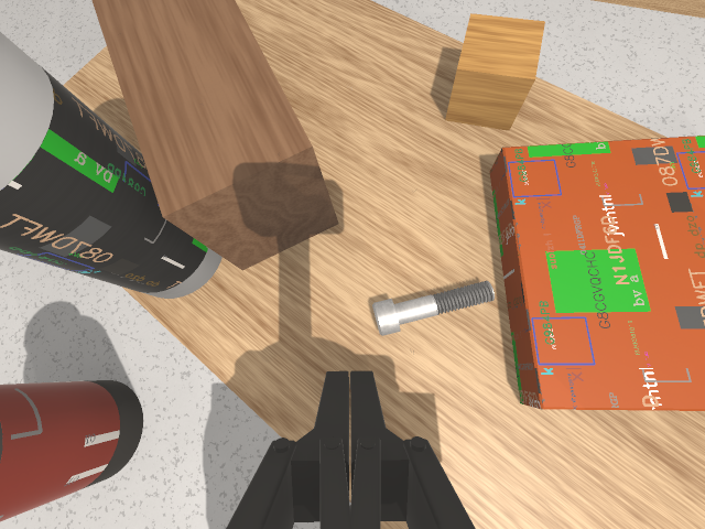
Operator: what is distance of the block at (x=215, y=127) to the camera
Use millimetres.
Robot: 124
Operator: what is distance of the bolt at (x=429, y=305) to the camera
Use millimetres.
Robot: 152
Operator: what is distance of pixel (x=302, y=277) to the camera
Use millimetres.
Robot: 175
